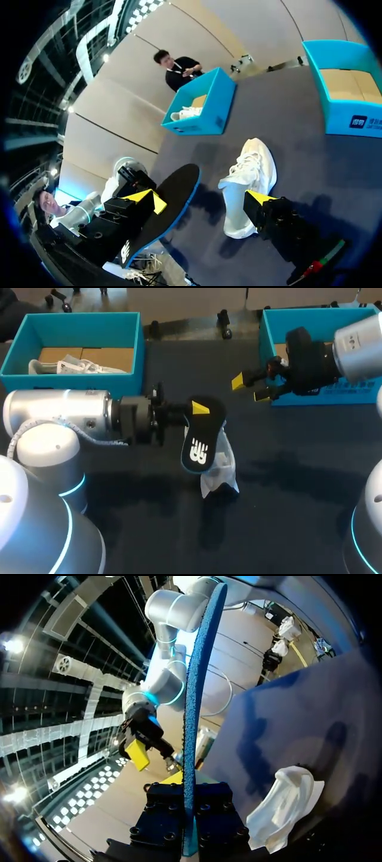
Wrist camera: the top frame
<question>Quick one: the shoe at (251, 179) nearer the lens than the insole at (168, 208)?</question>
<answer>no</answer>
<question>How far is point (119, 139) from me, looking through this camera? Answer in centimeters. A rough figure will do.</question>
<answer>Around 139 centimeters.</answer>
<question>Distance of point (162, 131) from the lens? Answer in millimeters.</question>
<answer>It's roughly 1824 millimeters from the lens.</answer>
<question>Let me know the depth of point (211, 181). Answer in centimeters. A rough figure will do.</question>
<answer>Close to 47 centimeters.</answer>
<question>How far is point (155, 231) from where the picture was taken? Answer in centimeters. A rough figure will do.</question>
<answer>I'd estimate 14 centimeters.</answer>
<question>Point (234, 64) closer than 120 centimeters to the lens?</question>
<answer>no</answer>
